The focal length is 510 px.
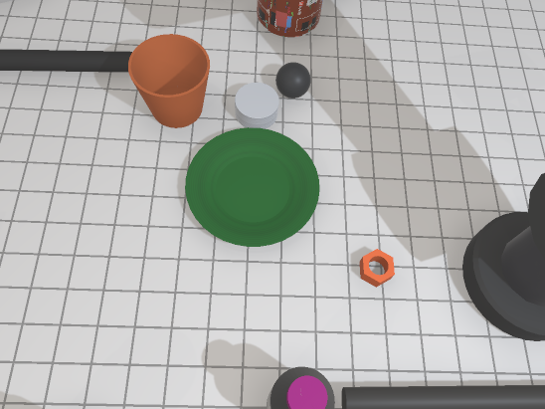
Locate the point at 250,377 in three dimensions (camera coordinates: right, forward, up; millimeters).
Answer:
(-21, 485, -165)

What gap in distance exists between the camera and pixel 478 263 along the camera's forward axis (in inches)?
20.12

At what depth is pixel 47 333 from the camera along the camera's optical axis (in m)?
0.49

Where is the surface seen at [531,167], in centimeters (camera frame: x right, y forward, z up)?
(31.2, 60.6, 4.4)

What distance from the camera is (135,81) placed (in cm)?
53.4

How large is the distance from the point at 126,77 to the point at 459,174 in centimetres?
42.1

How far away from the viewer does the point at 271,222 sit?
0.55 meters

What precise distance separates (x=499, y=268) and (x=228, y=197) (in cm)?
29.3

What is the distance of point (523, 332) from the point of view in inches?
19.46

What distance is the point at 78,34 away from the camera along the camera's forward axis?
653 millimetres

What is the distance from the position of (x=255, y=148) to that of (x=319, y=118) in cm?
9.4

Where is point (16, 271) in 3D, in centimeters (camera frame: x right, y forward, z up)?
(-25.9, 51.7, -6.7)

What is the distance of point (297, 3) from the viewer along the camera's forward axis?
61.4cm

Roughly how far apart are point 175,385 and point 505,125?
49.2cm

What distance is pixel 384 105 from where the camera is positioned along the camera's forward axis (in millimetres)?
633

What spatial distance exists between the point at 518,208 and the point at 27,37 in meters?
0.64

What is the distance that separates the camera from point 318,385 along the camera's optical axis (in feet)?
1.26
